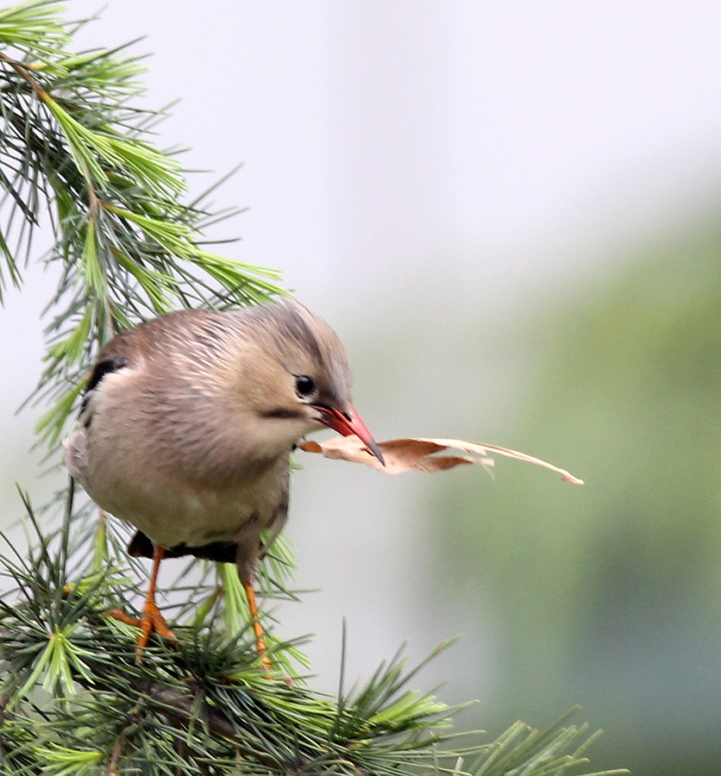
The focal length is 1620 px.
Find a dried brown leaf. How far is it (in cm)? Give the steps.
Location: (421, 453)
Edge pixels: (299, 446), (581, 479)
Span in the image = sqrt((581 - 299)^2 + (479 - 446)^2) = 284 px
Actual span ≈ 7.6 cm
Depth = focal length * actual span / span in the image = 1620 * 7.6 / 284 = 43.4 cm
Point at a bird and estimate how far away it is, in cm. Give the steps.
Location: (208, 434)
Edge pixels: (107, 613), (293, 300)
Span in the image = sqrt((293 - 107)^2 + (613 - 300)^2) = 364 px
Actual span ≈ 10.9 cm
Depth = focal length * actual span / span in the image = 1620 * 10.9 / 364 = 48.5 cm
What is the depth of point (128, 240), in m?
0.492
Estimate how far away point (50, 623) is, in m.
0.390
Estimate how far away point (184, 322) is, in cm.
49.3
